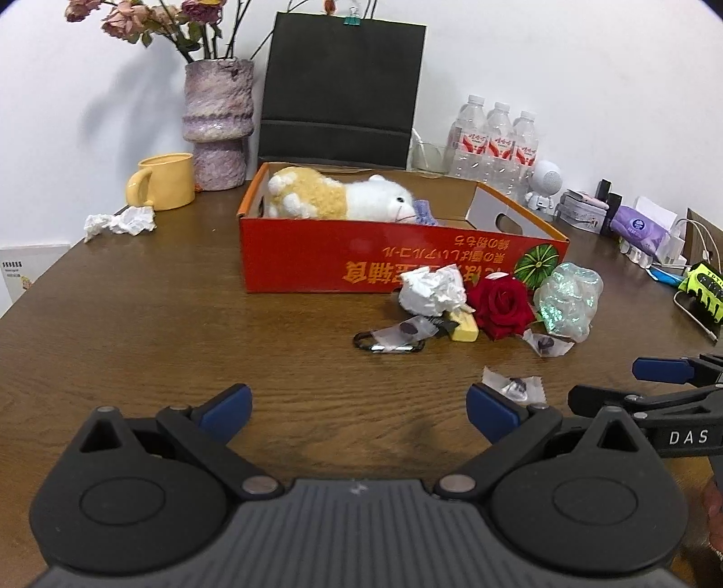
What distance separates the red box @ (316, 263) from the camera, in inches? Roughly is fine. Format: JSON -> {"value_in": 11}
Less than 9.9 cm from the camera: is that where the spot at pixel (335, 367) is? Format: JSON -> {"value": false}
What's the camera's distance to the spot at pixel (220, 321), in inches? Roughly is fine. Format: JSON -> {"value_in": 10}
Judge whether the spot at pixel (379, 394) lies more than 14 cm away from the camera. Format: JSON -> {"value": true}
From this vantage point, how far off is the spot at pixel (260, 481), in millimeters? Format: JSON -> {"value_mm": 59}
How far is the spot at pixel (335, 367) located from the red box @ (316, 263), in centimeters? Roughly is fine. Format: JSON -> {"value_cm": 9}
